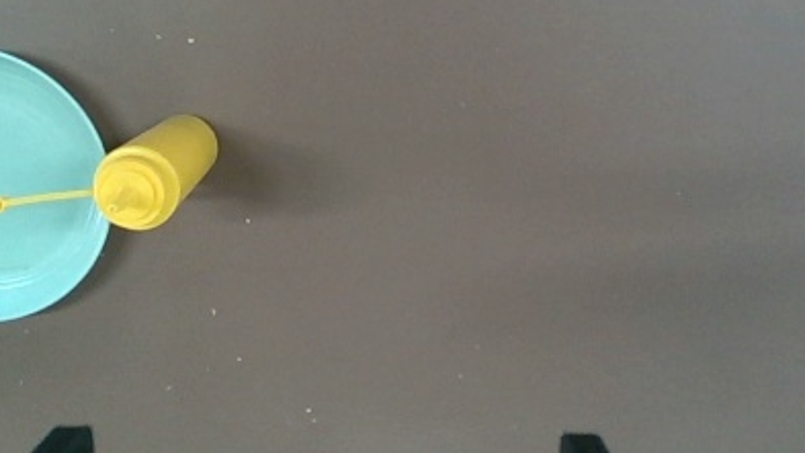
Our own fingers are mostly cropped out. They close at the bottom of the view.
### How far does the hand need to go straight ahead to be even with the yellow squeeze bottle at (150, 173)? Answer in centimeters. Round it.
26 centimeters.

